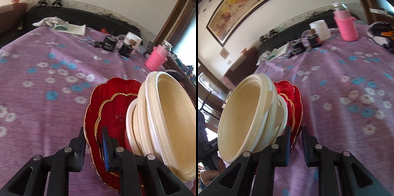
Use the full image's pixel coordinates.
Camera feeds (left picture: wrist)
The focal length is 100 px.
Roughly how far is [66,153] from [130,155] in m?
0.047

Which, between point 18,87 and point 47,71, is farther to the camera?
point 47,71

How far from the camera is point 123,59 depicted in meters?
0.409

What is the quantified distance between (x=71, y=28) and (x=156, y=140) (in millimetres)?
608

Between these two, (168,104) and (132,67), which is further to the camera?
(132,67)

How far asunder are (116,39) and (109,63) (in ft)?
0.574

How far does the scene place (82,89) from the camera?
21.2 centimetres

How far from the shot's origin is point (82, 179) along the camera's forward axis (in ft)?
0.341

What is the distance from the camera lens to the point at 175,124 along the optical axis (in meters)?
0.139

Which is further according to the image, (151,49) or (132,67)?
(151,49)

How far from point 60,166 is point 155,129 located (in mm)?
78

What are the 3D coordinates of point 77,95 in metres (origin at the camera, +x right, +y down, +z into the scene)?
(-0.039, -0.005, 0.197)

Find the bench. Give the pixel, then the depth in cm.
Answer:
(28, 90), 15.9 cm

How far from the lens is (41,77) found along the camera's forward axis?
0.624 ft

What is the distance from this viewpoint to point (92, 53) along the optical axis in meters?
0.332

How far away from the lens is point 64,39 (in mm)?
349

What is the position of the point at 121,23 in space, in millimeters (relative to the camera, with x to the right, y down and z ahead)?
(373, -1146, 1240)

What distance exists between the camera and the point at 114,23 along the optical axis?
46.87 inches
